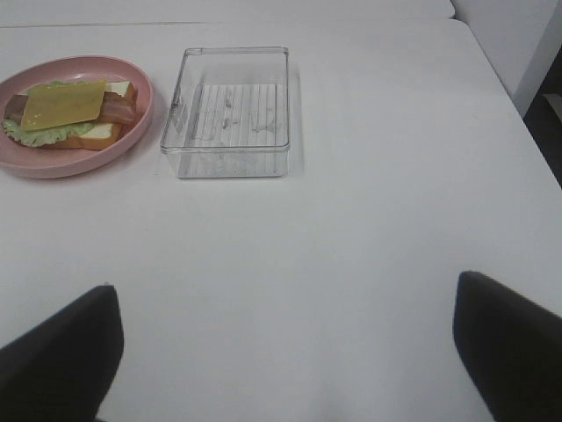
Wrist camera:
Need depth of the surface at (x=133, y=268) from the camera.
The surface at (x=133, y=268) sits about 40.5 centimeters away.
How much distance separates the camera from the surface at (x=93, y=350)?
Maybe 10.3 centimeters.
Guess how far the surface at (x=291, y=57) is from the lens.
Maybe 62.1 centimeters.
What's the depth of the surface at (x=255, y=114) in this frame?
Its depth is about 54.4 centimeters.
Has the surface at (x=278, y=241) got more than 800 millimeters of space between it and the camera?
No
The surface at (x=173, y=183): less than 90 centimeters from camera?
Yes
